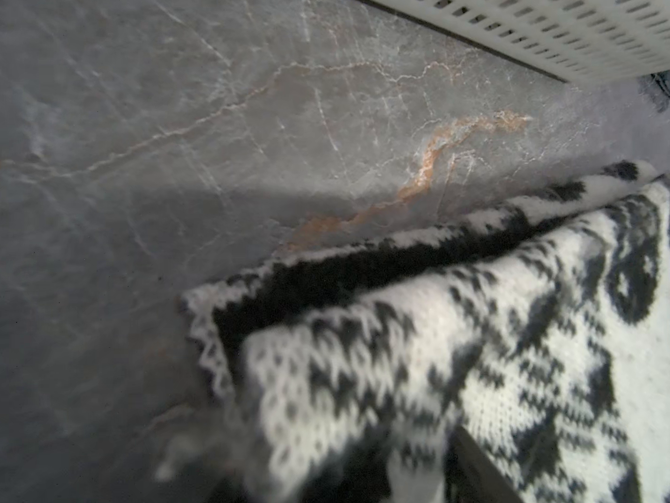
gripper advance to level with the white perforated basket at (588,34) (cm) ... 12.0
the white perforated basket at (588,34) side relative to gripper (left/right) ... right
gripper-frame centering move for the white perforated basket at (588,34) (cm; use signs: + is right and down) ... (11.2, -11.3)
